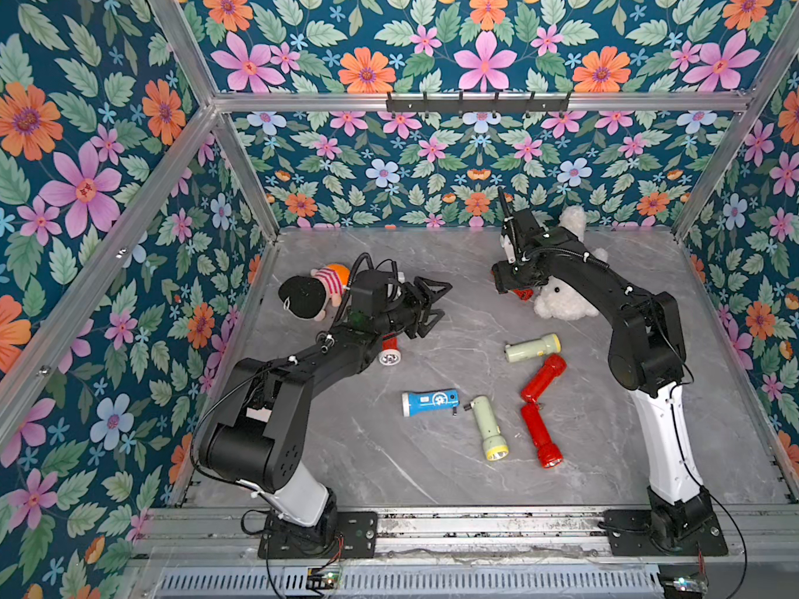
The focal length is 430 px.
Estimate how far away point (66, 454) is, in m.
0.625
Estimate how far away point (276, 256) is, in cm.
119.1
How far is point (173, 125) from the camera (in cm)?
85.1
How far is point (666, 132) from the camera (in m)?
1.027
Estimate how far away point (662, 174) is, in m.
1.121
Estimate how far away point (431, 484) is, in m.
0.810
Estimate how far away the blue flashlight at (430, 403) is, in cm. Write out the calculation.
Edges: (400, 403), (459, 403)
True span ≈ 12.0 cm
Apparent span = 459 − 400 = 59 px
Distance from the camera = focal length × true span ÷ apparent span = 430 × 12.0 ÷ 59 = 87.5 cm
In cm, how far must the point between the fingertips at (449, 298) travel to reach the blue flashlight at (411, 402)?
22.4
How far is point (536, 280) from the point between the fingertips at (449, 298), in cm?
19.5
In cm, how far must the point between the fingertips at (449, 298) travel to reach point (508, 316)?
21.4
